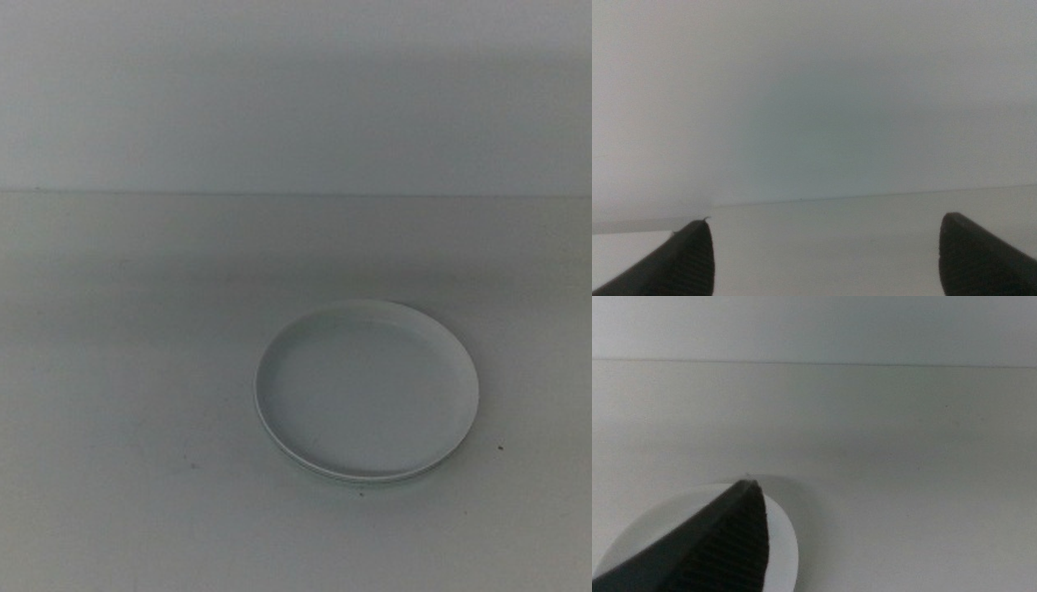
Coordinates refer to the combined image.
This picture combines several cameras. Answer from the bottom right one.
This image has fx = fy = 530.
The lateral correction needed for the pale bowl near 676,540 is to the left.
